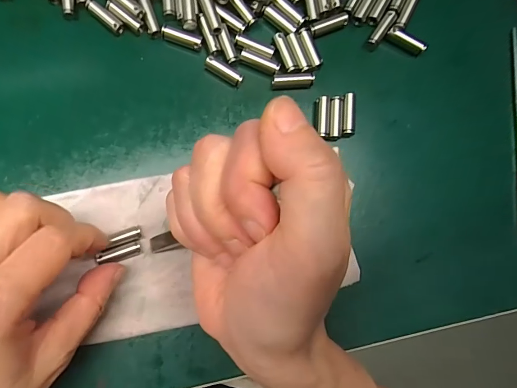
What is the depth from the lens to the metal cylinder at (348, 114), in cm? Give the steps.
Edge pixels: (348, 92), (348, 136)
True size across the view ≈ 2.7 cm
Size in pixels = 136 − 92 = 44 px
Focal length ≈ 360 px
Depth = focal length × true size / size in pixels = 360 × 2.7 / 44 = 22.1 cm
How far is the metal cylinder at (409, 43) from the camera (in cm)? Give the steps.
Edge pixels: (388, 31), (423, 52)
True size across the view ≈ 2.5 cm
Size in pixels = √((423 − 388)² + (52 − 31)²) = 41 px
Depth = focal length × true size / size in pixels = 360 × 2.5 / 41 = 22.0 cm
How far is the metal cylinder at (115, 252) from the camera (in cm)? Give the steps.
Edge pixels: (95, 261), (141, 247)
True size across the view ≈ 2.6 cm
Size in pixels = √((141 − 95)² + (261 − 247)²) = 48 px
Depth = focal length × true size / size in pixels = 360 × 2.6 / 48 = 19.5 cm
